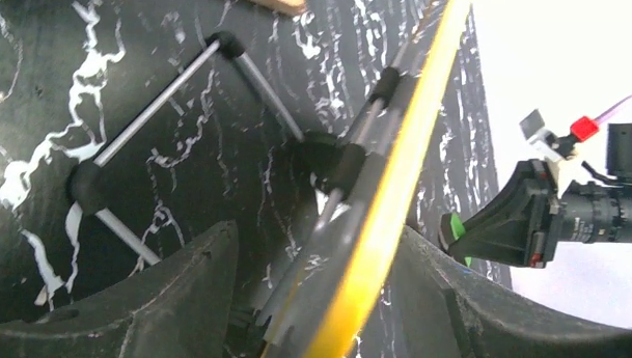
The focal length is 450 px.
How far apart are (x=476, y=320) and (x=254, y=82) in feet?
0.903

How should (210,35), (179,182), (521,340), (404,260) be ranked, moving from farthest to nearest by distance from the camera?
(210,35) → (179,182) → (404,260) → (521,340)

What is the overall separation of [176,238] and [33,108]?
9.5 centimetres

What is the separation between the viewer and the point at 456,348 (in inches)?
3.10

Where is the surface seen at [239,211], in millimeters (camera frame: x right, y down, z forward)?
(-49, 21, 290)

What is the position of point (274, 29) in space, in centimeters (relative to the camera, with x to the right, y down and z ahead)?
(-3.2, -11.7, 35.1)

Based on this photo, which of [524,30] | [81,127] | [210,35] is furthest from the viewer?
[524,30]

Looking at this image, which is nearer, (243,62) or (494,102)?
(243,62)

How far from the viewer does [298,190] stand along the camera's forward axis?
34.3cm

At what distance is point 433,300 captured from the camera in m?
0.095

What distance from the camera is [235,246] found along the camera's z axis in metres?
0.152

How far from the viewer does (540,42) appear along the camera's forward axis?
32.65 inches

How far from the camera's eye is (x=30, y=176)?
19.5 cm

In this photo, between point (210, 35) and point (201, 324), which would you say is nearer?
point (201, 324)

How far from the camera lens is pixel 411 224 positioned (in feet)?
1.602

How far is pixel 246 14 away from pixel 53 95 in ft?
0.529

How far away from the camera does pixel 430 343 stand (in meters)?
0.098

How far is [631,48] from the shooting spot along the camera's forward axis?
741 mm

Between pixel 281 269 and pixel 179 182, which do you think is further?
pixel 281 269

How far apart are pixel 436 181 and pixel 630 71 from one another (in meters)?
0.453

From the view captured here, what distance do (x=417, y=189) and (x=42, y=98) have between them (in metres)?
0.395

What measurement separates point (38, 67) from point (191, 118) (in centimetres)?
8.6

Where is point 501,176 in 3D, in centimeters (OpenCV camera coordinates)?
(34.2, -0.4, 82.0)
